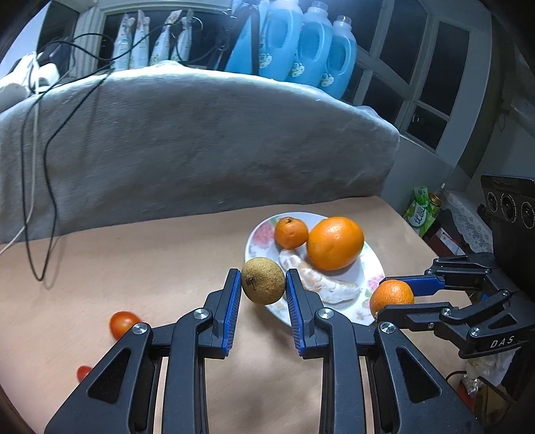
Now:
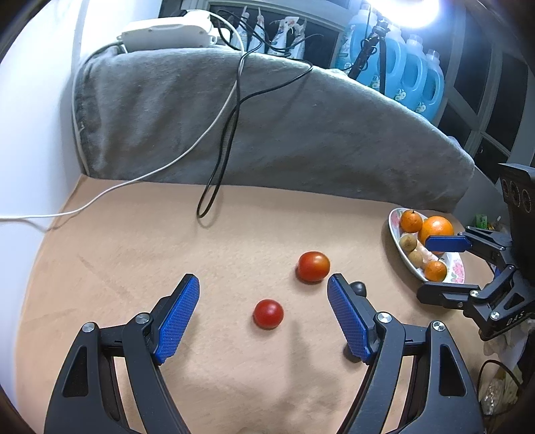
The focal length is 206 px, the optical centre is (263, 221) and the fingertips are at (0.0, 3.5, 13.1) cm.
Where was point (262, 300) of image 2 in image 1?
[80, 366]
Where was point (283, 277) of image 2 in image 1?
[104, 338]
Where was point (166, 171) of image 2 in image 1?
[26, 230]
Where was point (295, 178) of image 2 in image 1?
[131, 208]
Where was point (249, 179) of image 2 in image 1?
[88, 222]
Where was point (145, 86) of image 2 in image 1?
out of view
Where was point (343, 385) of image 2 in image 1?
out of view
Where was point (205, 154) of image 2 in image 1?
[45, 208]
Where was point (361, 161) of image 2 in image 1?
[204, 167]
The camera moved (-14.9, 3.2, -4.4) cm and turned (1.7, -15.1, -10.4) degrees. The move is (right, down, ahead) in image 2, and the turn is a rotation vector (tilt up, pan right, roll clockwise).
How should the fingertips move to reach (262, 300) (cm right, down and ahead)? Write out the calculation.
Match in image 1: (80, 366)
Lens distortion: too large to triangulate
Depth by eye ≈ 16.6 cm
Right of the camera ≈ 0.0 cm
Down from the camera ≈ 6.7 cm
Offset = (right, down, depth) − fingertips = (0.0, 6.7, 16.6) − (0.0, 3.5, 13.1) = (0.0, 3.2, 3.5) cm
Would closing now pinch that exact spot? no
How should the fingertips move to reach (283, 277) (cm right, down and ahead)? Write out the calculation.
Match in image 1: (104, 338)
Lens distortion: too large to triangulate
Depth by eye ≈ 20.2 cm
Right of the camera = (x − centre x) × depth ÷ focal length = (283 − 263) × 20.2 ÷ 206 = 2.0 cm
Down from the camera = (y − centre y) × depth ÷ focal length = (277 − 221) × 20.2 ÷ 206 = 5.5 cm
Offset = (right, down, depth) − fingertips = (2.0, 5.5, 20.2) − (0.0, 3.5, 13.1) = (2.0, 2.0, 7.1) cm
Would closing now pinch that exact spot? no
